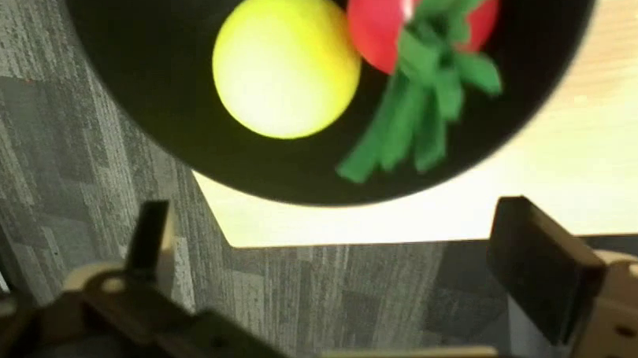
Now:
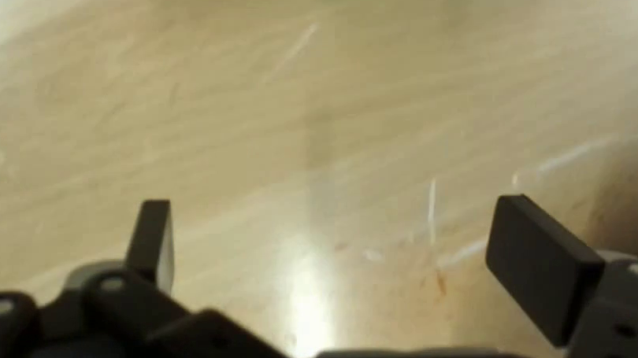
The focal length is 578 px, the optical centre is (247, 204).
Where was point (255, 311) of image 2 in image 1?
out of view
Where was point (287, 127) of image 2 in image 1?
out of view
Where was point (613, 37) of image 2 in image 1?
out of view
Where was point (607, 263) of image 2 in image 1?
on the gripper
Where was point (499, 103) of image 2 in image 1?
out of view
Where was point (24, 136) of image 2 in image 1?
out of view
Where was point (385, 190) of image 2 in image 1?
out of view
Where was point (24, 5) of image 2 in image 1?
out of view
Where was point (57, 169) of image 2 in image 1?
out of view
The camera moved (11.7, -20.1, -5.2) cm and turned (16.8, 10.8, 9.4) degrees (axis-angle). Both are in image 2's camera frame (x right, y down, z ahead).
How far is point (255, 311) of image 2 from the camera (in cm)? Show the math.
Match in image 1: out of view, so can't triangulate
Depth by eye: about 24.4 cm
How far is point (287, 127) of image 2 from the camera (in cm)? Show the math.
Match in image 1: out of view, so can't triangulate
Depth by eye: about 21.0 cm
